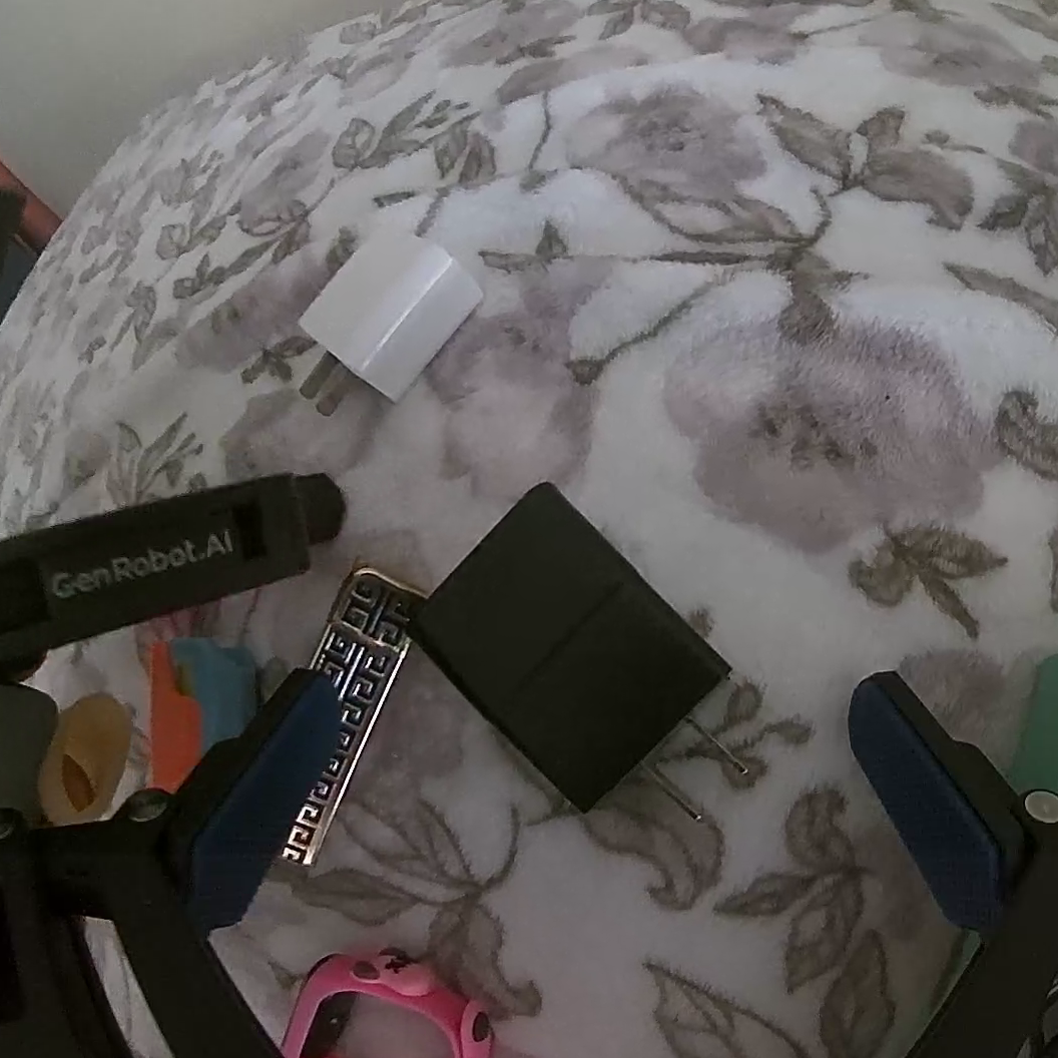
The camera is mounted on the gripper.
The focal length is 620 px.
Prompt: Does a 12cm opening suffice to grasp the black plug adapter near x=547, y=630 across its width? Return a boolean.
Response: True

